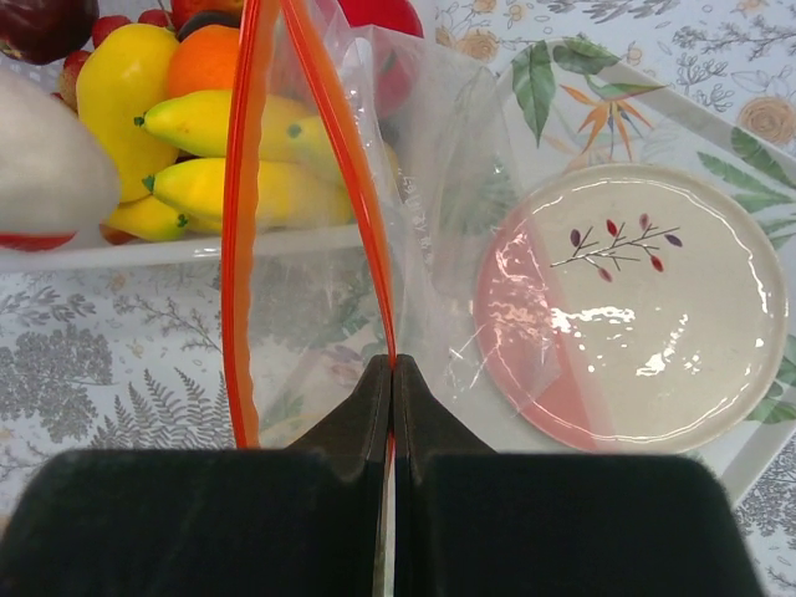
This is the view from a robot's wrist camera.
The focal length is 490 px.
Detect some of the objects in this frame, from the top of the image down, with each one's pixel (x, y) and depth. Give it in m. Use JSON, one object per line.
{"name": "dark purple fruit", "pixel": [202, 19], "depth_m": 0.339}
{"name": "red apple", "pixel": [103, 26], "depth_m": 0.362}
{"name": "orange fruit", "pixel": [207, 59], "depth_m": 0.278}
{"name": "red apple", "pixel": [74, 62], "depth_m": 0.347}
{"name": "yellow banana", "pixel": [126, 76], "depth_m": 0.294}
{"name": "white floral tray", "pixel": [570, 105], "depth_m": 0.375}
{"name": "yellow banana", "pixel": [197, 123], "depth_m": 0.231}
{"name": "yellow banana", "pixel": [148, 218], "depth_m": 0.337}
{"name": "yellow banana", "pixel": [195, 224], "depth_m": 0.326}
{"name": "red apple", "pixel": [116, 238], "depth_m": 0.394}
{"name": "white plastic basket", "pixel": [205, 251], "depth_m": 0.311}
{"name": "white round object", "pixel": [668, 302], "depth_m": 0.342}

